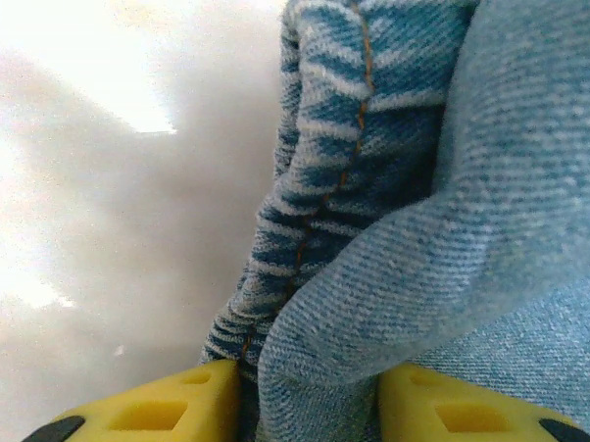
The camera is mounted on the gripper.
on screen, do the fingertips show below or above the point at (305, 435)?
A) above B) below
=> A
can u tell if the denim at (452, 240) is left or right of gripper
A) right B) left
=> A
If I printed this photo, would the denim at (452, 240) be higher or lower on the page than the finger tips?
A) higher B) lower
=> A
